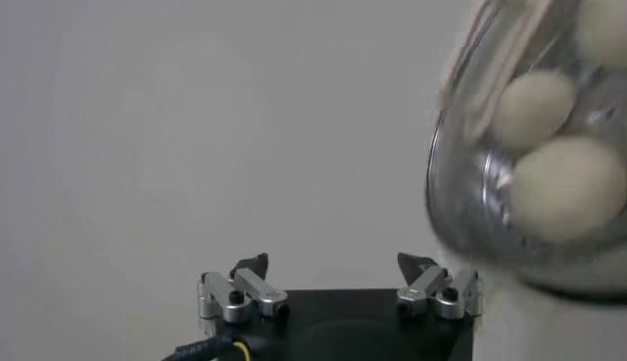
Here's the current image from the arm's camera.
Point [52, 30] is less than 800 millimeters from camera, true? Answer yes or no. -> Yes.
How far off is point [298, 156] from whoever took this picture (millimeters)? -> About 441 millimeters.
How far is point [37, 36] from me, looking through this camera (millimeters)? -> About 480 millimeters.
